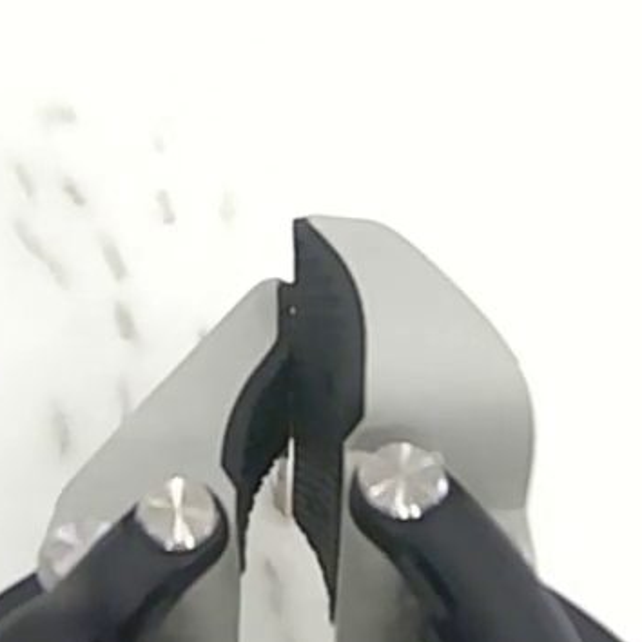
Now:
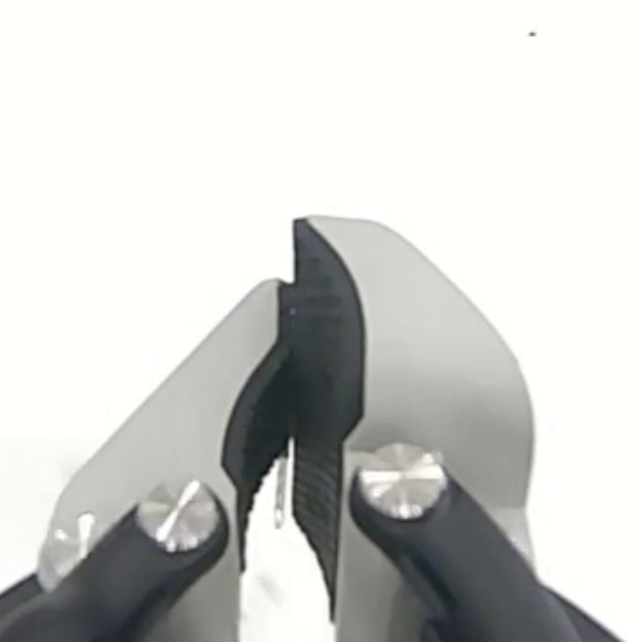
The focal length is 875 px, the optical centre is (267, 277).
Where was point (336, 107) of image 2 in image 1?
out of view
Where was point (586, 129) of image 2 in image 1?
out of view
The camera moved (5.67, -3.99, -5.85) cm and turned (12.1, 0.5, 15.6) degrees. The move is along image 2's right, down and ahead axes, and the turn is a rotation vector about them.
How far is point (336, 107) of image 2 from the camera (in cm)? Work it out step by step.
In image 1: out of view, so can't triangulate
Depth by eye: about 35.4 cm
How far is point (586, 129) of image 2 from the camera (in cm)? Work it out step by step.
In image 1: out of view, so can't triangulate
Depth by eye: about 35.8 cm
